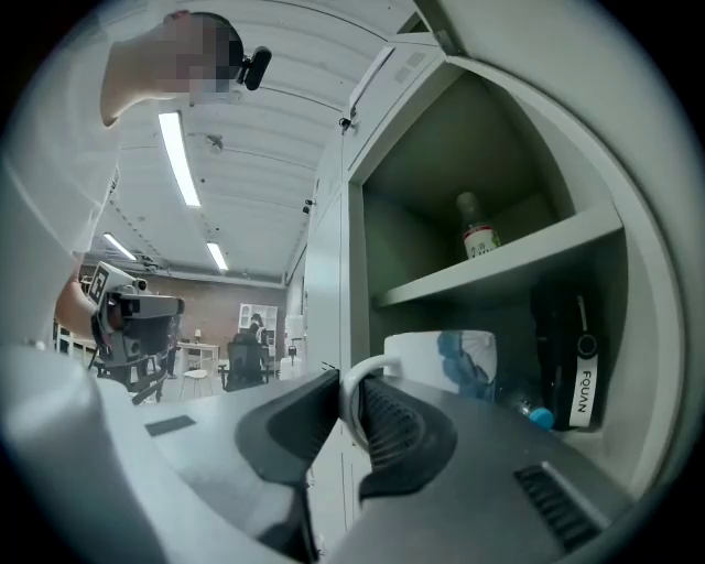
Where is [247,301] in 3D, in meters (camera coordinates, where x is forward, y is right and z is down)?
(4.098, -2.871, 0.419)

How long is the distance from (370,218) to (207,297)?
515.3 centimetres

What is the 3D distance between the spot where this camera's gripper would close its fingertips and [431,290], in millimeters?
123

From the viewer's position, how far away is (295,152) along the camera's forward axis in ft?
4.760

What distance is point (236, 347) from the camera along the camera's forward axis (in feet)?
6.546

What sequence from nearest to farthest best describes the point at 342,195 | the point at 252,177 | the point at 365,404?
1. the point at 365,404
2. the point at 342,195
3. the point at 252,177

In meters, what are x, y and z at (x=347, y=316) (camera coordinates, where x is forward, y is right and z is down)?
(0.220, -0.007, 0.041)

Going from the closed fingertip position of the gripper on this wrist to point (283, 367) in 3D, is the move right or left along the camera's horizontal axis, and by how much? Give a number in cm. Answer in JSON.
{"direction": "left", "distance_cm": 68.8}

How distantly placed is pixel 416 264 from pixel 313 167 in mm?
1970

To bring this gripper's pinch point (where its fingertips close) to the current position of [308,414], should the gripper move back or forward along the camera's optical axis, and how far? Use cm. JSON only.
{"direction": "back", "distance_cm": 3.6}

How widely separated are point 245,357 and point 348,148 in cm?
261.7

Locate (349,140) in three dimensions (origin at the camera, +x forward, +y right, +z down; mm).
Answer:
(307, -6, -331)

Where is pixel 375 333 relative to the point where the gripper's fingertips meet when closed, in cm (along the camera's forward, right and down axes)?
(14.3, 4.2, 2.0)

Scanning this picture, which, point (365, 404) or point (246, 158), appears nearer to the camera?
point (365, 404)

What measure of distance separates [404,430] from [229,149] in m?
2.346

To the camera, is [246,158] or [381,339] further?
[246,158]

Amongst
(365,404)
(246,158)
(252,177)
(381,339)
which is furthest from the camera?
(252,177)

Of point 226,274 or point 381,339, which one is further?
point 226,274

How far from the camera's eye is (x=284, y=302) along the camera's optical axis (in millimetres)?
4569

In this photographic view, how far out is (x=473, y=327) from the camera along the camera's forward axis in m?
0.389

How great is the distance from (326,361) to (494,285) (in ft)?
0.870

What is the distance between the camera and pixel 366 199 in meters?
0.312

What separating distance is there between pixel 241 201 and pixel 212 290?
3.101m

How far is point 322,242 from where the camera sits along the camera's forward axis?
1.221 feet

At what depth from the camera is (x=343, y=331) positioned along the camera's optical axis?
22.6 centimetres

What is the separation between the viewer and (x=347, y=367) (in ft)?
0.669

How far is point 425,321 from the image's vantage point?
1.006 feet
